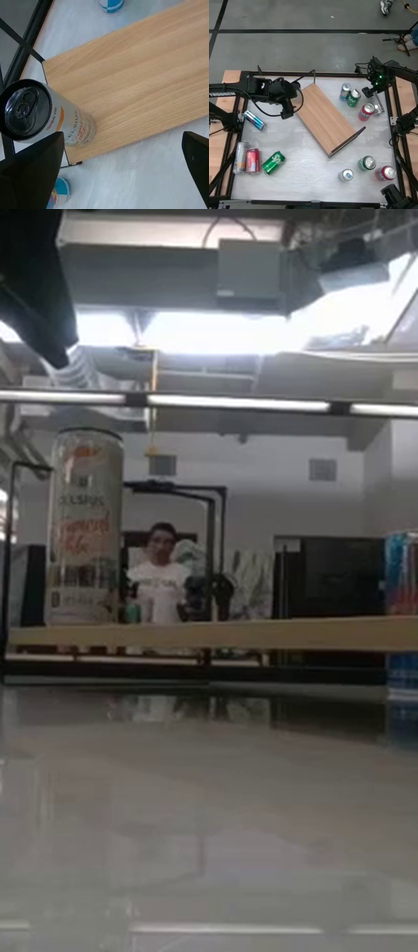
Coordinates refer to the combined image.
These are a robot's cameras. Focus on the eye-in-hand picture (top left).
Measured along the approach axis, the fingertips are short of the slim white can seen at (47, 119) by five centimetres.
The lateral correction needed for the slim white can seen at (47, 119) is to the left.
